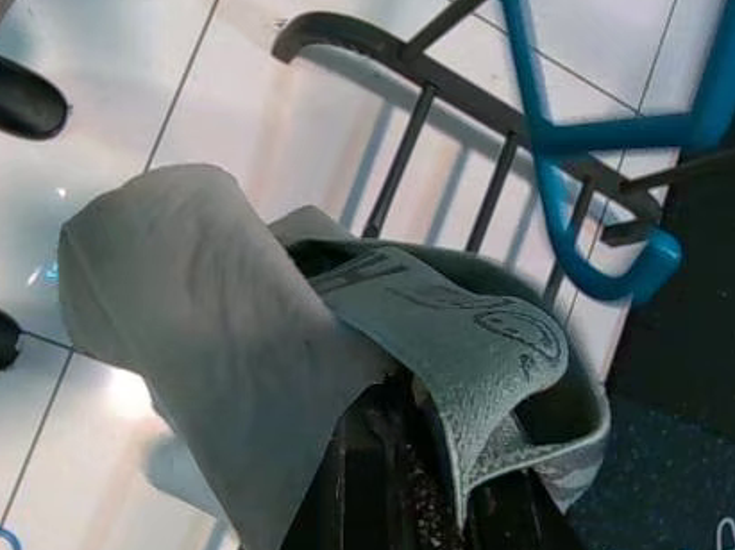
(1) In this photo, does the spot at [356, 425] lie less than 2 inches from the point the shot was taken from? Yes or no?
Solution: No
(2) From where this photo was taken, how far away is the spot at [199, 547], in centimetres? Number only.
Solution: 79.8
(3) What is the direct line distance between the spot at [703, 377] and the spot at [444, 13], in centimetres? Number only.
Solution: 63.3
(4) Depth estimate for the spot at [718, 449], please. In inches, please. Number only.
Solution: 38.6
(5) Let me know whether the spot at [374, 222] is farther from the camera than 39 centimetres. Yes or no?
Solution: Yes
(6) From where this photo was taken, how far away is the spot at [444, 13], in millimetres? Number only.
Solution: 647
